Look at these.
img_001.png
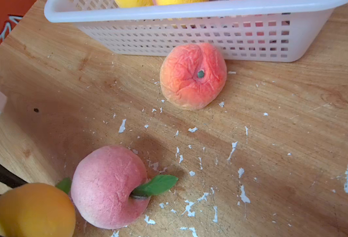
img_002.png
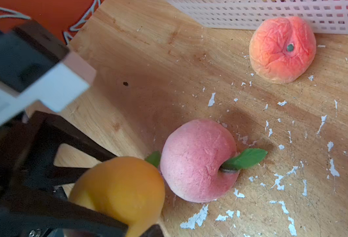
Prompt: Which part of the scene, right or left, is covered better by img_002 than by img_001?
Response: left

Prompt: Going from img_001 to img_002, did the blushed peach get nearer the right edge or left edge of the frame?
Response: right edge

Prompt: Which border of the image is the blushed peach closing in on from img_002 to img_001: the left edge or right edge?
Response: left edge

